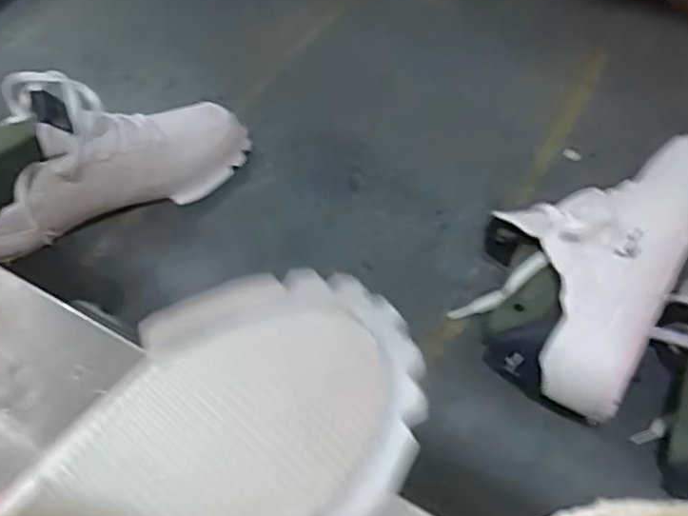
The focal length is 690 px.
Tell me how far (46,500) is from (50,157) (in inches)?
15.72

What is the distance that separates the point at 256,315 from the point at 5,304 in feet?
1.11

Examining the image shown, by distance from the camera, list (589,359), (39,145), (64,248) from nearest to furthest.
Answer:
(589,359) < (39,145) < (64,248)

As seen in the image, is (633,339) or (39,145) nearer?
(633,339)

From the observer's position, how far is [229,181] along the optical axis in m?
0.71

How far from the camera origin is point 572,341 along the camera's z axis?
517 mm

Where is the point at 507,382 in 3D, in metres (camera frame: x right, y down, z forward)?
(0.129, 0.100, 0.566)

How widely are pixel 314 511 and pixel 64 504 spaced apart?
0.11 m

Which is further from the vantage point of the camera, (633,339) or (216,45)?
(216,45)

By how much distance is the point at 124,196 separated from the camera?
2.121ft

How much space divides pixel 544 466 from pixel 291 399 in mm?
295

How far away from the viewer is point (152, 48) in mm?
831

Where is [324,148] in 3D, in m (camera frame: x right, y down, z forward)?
(-0.022, -0.115, 0.732)

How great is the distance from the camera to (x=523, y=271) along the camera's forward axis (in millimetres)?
567

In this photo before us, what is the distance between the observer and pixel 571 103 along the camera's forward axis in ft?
2.56

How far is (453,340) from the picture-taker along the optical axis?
592mm

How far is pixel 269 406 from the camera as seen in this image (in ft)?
1.01

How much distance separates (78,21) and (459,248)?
55.4 cm

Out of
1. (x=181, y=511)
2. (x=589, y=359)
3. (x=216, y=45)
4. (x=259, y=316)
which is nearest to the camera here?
(x=181, y=511)

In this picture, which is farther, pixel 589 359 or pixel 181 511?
pixel 589 359

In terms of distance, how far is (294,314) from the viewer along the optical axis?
0.32 m

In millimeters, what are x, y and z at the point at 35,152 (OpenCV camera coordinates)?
(-270, -92, 584)

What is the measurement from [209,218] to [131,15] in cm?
34.2
